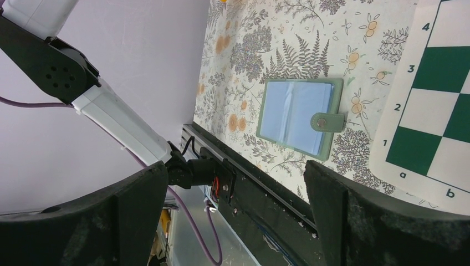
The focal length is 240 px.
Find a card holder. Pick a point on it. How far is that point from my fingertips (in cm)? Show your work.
Where the fingertips would meet: pixel (236, 165), depth: about 14.9 cm
Card holder: pixel (301, 120), depth: about 33.1 cm
Forward = object depth - fingertip depth = 33.1 - 14.9 = 18.2 cm
Right of the fingertips: about 8.9 cm
Down from the fingertips: about -3.9 cm
Total distance = sqrt(forward^2 + right^2 + down^2) = sqrt(18.2^2 + 8.9^2 + (-3.9)^2) = 20.6 cm
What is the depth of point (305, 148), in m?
0.326
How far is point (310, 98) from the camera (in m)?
0.317
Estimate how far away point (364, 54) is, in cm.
26.7
